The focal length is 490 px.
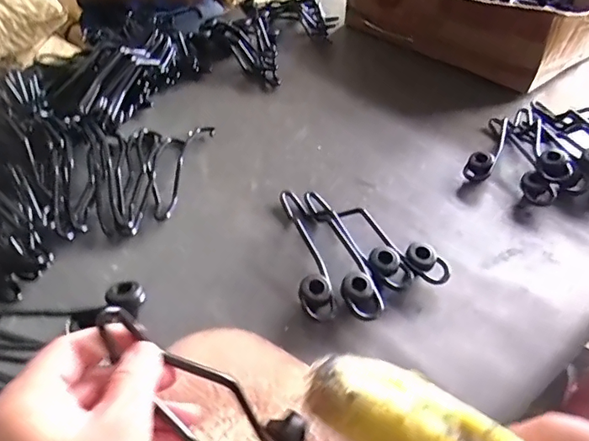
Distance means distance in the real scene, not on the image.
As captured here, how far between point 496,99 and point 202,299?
2.325 ft

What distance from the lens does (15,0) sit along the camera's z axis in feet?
5.153

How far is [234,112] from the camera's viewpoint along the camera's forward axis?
0.770m

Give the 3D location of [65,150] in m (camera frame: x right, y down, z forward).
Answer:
(-0.290, -0.089, 0.617)

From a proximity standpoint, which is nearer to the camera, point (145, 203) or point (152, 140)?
point (145, 203)

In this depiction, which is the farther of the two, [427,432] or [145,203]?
[145,203]

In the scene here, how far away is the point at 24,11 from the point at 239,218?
4.759ft

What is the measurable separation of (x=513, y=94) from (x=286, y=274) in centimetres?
61.1

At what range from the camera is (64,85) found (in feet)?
2.336

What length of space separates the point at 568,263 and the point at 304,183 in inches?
12.87

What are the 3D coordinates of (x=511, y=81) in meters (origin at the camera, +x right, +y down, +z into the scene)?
(0.378, -0.243, 0.850)

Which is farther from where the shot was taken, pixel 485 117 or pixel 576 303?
pixel 485 117

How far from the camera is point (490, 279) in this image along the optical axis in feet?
1.730

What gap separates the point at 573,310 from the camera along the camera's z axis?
0.493 m

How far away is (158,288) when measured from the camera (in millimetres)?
520

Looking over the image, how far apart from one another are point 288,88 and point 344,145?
177 mm

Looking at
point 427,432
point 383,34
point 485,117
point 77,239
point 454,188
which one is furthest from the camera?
point 383,34

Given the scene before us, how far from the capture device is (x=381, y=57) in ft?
3.336

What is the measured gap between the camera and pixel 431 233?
23.05 inches

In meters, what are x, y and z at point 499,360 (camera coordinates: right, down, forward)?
(0.194, 0.132, 0.461)

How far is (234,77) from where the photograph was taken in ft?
2.837

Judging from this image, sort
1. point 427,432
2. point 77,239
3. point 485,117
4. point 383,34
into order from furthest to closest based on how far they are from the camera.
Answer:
point 383,34 → point 485,117 → point 77,239 → point 427,432

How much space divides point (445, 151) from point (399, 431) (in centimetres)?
54.6
